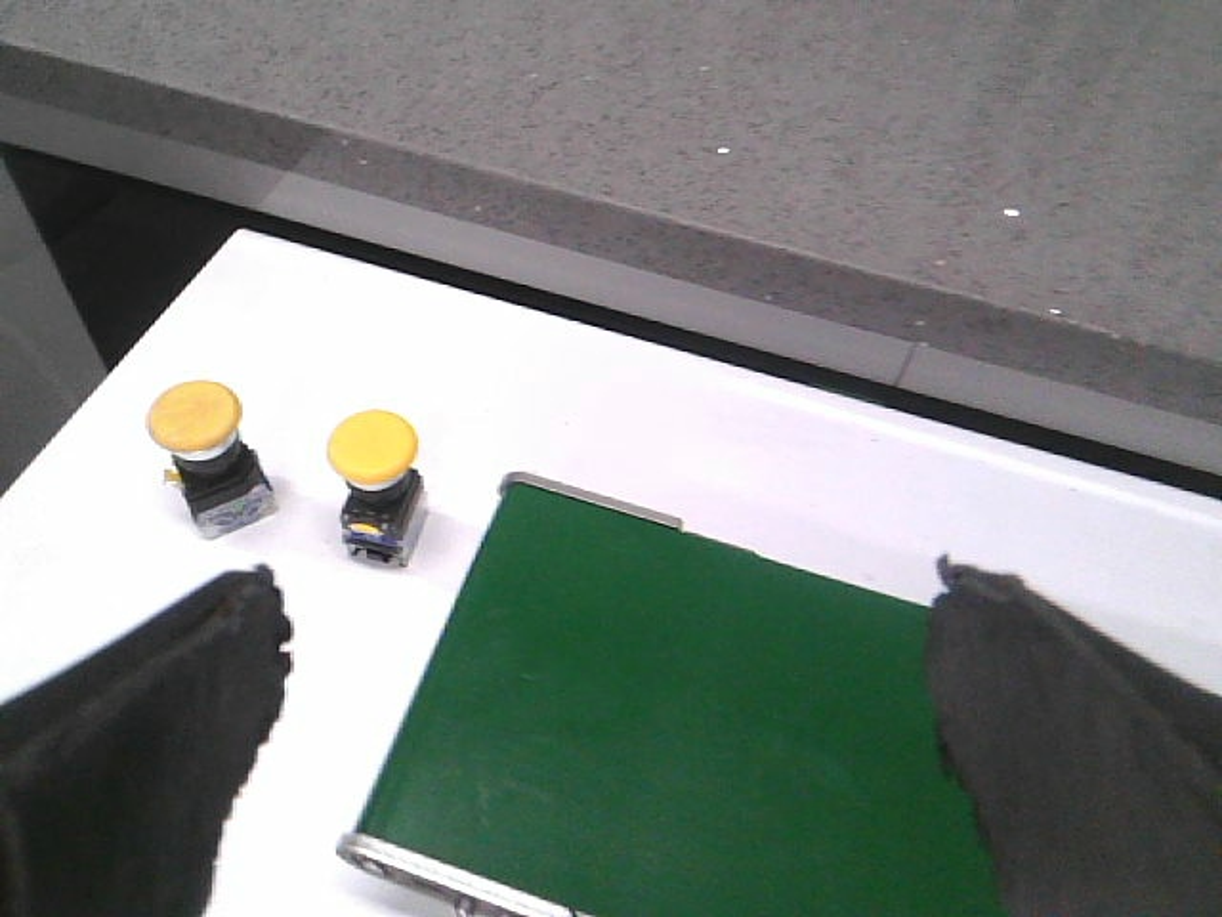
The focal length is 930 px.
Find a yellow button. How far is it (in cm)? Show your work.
Pixel: (371, 449)
Endpoints: (345, 476), (403, 418)
Span in the image = sqrt((403 - 345)^2 + (476 - 418)^2) = 82 px
True span ≈ 3.5 cm
Distance = focal length * true span / span in the image = 930 * 3.5 / 82 = 39.7 cm
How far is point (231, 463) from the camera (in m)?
0.42
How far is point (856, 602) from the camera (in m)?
0.38
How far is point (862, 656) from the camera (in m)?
0.36
